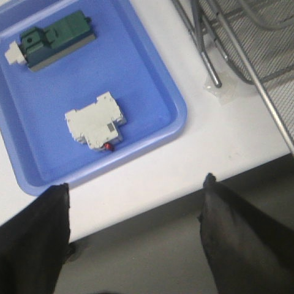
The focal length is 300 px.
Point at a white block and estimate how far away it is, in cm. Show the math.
Position in the image: (93, 120)
Opposite edges: (73, 137), (122, 112)
Span in pixels = √((122 - 73)² + (137 - 112)²) = 55 px
Physical span ≈ 7.5 cm
Depth = focal length × physical span / span in pixels = 300 × 7.5 / 55 = 40.9 cm
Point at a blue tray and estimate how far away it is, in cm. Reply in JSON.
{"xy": [139, 73], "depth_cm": 45.2}
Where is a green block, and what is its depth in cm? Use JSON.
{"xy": [57, 39], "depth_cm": 45.8}
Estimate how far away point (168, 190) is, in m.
0.408
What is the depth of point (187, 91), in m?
0.436
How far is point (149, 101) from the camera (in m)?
0.439
